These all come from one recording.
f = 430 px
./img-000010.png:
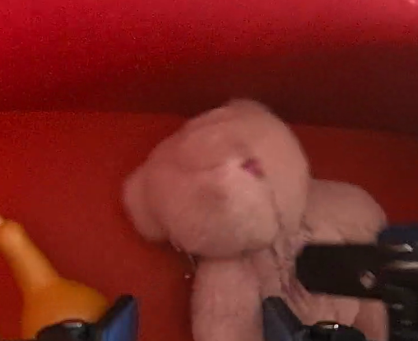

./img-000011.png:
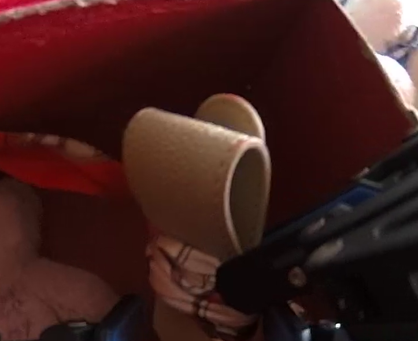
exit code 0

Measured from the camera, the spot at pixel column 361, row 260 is 2 inches away.
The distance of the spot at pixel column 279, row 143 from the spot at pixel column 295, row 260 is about 5 inches.
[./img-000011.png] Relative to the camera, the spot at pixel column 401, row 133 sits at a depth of 6 inches.
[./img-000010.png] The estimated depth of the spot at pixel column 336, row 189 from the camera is 7 inches.
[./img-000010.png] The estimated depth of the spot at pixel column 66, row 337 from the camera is 4 inches.
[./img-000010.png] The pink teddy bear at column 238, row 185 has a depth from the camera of 6 inches.
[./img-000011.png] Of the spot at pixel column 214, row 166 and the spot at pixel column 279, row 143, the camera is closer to the spot at pixel column 214, row 166.
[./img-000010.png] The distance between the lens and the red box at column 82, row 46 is 5 inches.
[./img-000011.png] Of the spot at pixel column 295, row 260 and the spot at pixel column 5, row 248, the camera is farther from the spot at pixel column 5, row 248.
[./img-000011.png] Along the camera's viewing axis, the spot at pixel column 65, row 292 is 7 inches out.
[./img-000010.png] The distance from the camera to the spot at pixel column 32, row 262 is 6 inches.
